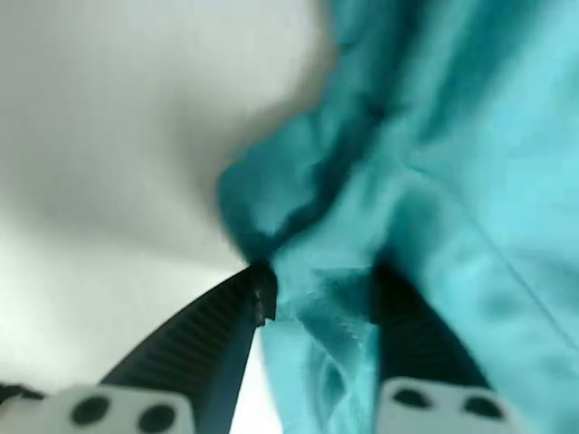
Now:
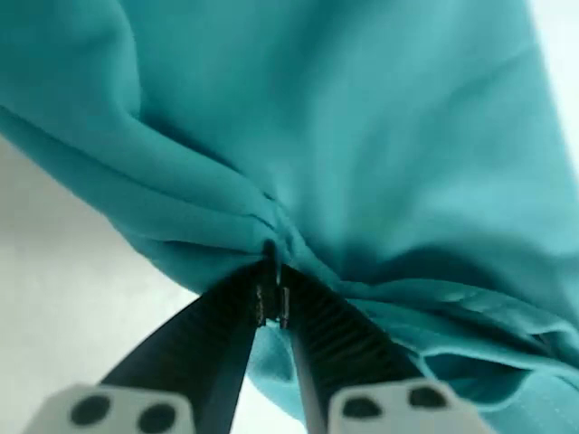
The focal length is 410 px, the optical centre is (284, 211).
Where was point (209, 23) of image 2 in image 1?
out of view
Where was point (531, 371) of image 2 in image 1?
out of view
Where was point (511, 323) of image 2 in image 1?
out of view
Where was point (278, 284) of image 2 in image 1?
moved
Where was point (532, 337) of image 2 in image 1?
out of view
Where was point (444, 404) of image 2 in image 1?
on the gripper
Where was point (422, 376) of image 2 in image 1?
on the gripper
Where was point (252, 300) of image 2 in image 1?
on the gripper
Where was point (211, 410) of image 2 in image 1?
on the gripper
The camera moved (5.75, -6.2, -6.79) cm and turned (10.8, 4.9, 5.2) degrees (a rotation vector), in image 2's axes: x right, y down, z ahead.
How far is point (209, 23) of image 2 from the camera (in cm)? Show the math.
Same point in image 1: out of view, so can't triangulate
Depth ≈ 11.0 cm
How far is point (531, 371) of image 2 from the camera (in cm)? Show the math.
Same point in image 1: out of view, so can't triangulate
Depth ≈ 14.6 cm
